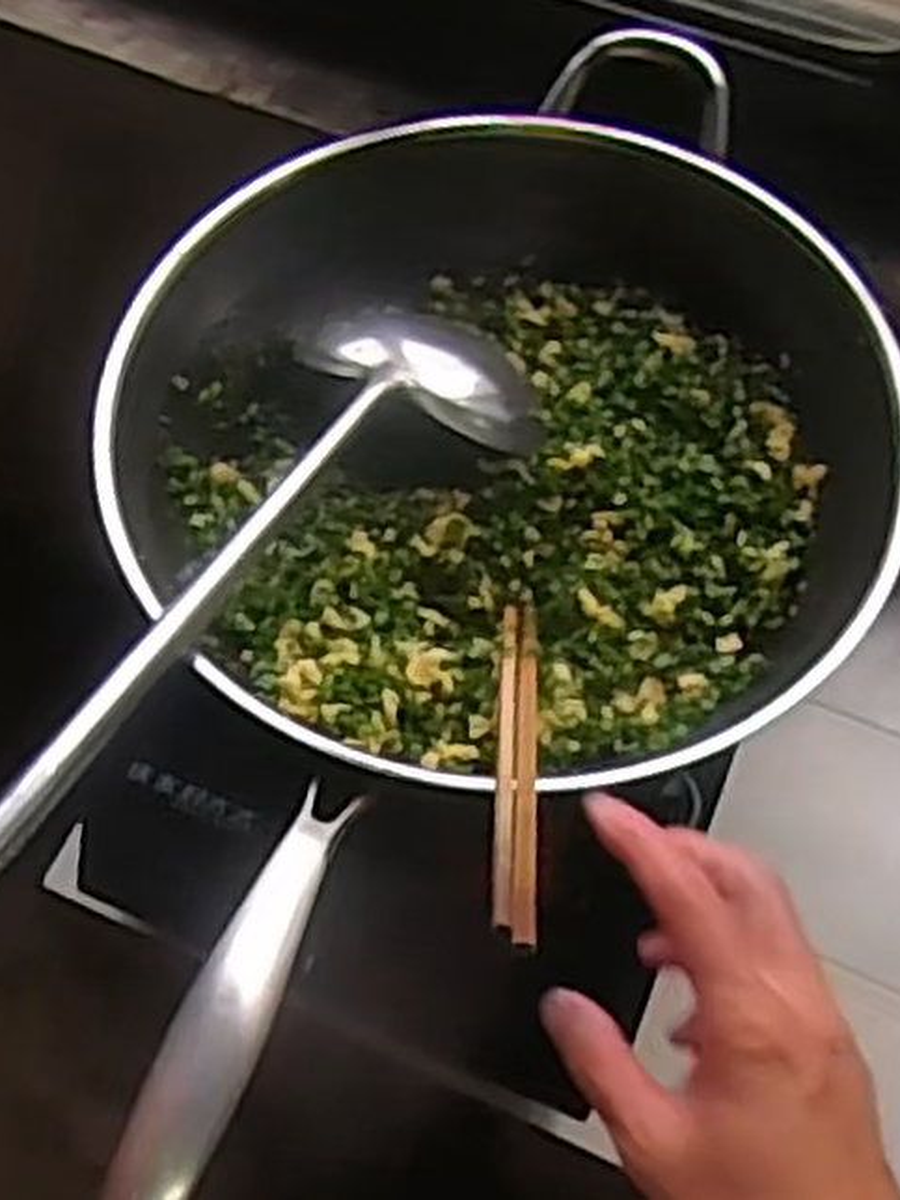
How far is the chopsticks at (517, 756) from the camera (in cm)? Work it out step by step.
Opposite edges: (517, 606), (513, 945)
Real size: about 13.1 cm
Size in the image = sqrt((517 - 513)^2 + (945 - 606)^2) = 339 px
Focal length: about 1370 px
Distance = focal length * real size / size in the image = 1370 * 13.1 / 339 = 52.9 cm
